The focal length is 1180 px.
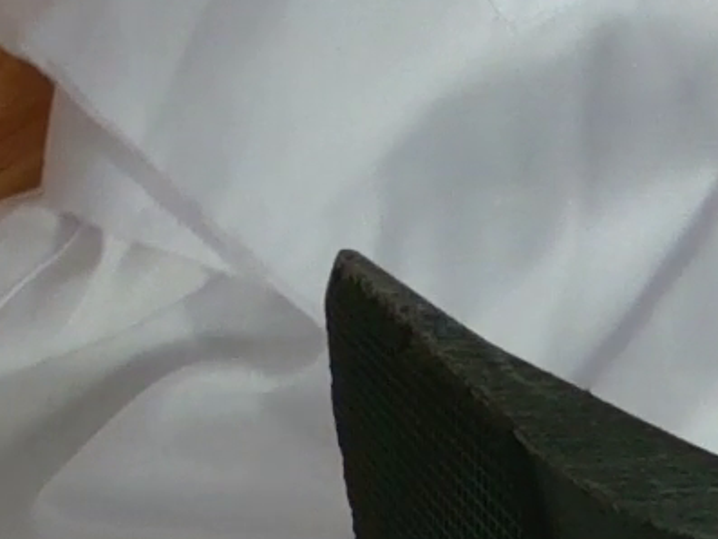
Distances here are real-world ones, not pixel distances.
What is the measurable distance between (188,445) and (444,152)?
3.15 inches

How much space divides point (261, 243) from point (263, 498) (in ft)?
0.23

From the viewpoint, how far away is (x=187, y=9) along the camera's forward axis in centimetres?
20.0

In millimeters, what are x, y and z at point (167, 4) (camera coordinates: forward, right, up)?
(199, -33, 46)

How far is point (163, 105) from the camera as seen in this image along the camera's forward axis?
0.20 metres

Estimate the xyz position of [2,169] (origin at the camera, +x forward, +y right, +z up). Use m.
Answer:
(0.236, -0.074, 0.020)

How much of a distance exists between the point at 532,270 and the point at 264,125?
61 mm

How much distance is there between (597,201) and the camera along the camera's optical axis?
0.789 feet

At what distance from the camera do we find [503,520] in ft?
0.30

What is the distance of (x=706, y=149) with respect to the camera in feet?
0.82

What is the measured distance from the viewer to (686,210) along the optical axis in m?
0.25

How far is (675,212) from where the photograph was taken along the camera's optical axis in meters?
0.25

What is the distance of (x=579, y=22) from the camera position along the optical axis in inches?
9.25

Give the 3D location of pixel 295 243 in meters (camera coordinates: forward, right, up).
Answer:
(0.215, -0.012, 0.005)

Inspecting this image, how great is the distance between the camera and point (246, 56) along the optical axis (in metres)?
0.20
